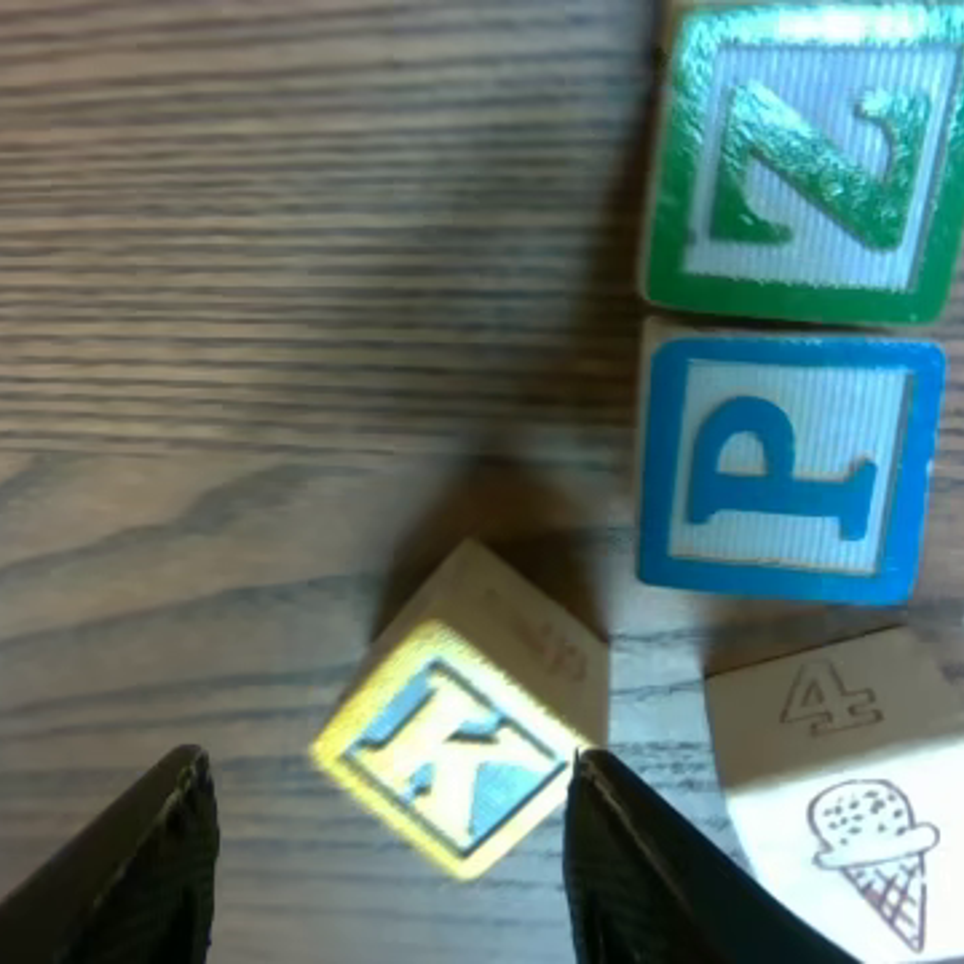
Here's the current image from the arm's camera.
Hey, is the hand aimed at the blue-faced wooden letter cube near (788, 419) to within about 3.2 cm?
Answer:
no
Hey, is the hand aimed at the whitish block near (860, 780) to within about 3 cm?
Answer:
no
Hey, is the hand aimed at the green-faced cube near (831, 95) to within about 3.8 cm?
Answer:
no
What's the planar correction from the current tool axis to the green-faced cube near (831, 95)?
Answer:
4.4 cm to the right, 7.0 cm up
